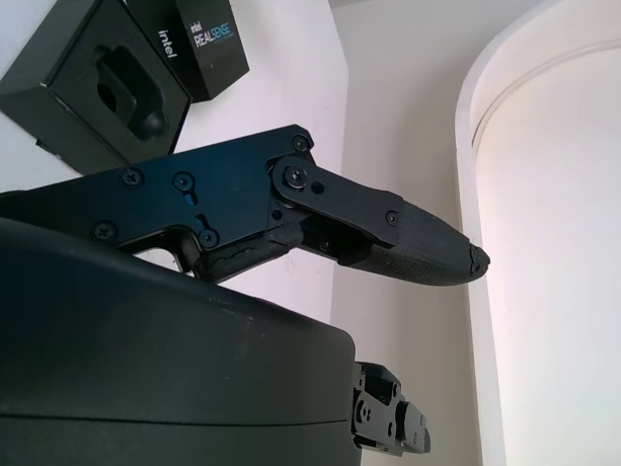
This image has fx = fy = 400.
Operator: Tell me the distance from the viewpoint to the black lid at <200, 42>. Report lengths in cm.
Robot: 31.0 cm
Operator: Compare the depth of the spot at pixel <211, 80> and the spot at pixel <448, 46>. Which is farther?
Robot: the spot at pixel <448, 46>
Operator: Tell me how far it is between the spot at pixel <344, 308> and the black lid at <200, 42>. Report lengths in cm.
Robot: 87.1 cm
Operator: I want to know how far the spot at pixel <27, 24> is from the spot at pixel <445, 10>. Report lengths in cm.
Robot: 136.7 cm
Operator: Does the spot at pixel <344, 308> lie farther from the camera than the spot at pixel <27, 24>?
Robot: yep
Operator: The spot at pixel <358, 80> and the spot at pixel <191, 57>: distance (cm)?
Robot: 113.5 cm
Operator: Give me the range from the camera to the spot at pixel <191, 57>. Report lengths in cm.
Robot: 30.5 cm
